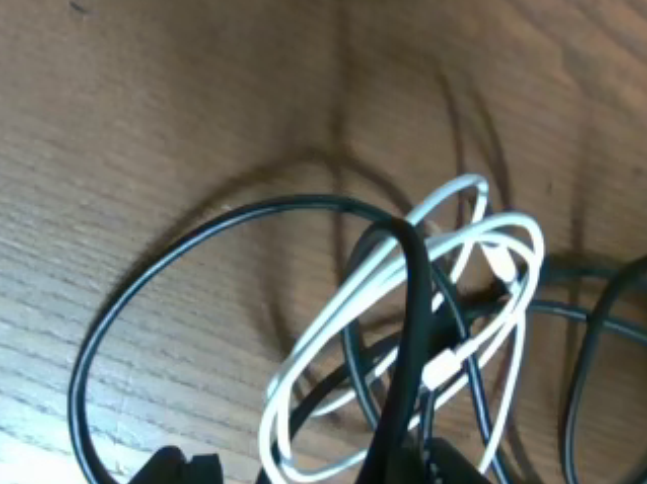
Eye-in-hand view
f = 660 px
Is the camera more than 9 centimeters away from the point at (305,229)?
Yep.
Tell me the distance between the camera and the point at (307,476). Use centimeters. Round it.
23 centimeters.
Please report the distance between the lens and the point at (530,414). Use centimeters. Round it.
25 centimeters.
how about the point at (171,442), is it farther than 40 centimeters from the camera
Nope.
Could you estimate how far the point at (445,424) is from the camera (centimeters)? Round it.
24 centimeters.
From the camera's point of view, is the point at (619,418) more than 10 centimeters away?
Yep.
